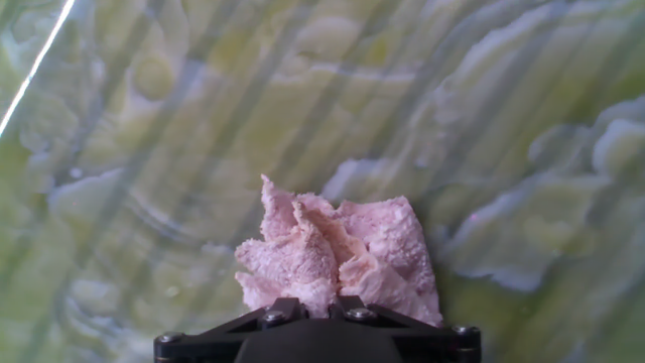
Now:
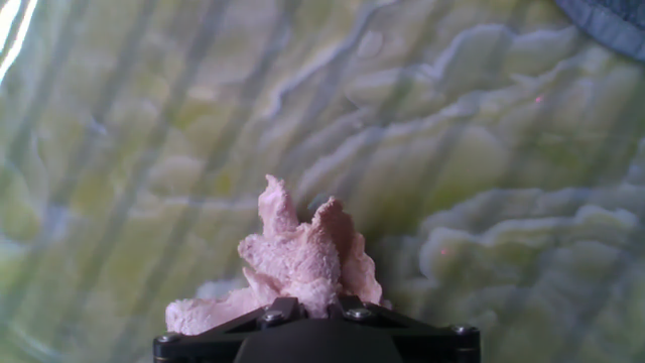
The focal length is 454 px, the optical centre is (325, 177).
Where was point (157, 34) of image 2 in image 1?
out of view
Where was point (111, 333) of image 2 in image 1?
[236, 203]
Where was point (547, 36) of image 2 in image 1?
out of view
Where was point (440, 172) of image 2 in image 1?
[630, 56]
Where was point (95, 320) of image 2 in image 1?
[221, 187]
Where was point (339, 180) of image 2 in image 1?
[512, 56]
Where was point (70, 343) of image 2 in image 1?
[190, 210]
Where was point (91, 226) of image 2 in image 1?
[229, 85]
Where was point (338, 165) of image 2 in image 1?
[513, 39]
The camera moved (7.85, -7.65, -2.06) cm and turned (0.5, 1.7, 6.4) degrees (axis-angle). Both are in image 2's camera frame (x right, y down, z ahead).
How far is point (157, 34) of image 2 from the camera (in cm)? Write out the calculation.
Match in image 1: out of view, so can't triangulate
Depth ≈ 27.9 cm
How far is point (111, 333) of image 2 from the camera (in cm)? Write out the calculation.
Match in image 1: (236, 203)
Lens distortion: small
Corrected for the turn = (236, 203) rotated by (-0.5, -1.7, -6.4) degrees = (226, 218)
Shift in x = 226 - 111 = 115 px
Pixels from centre = 226 - 325 = -99 px
Depth = (focal length × move right - pixels from centre × move ahead) / shift = (454 × 7.85 - (-99) × (-2.06)) / 115 = (3563.9 - 203.94) / 115 = 3359.96 / 115 = 29.2 cm
